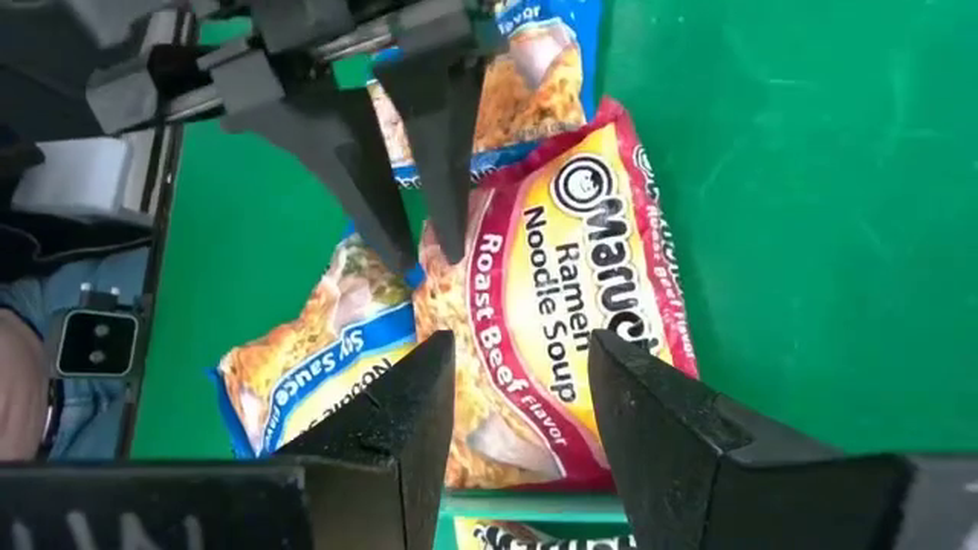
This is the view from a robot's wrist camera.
| fingertip distance (the yellow-and-red Maruchan roast-beef packet located at (566, 291)) (inches) | 2.8 |
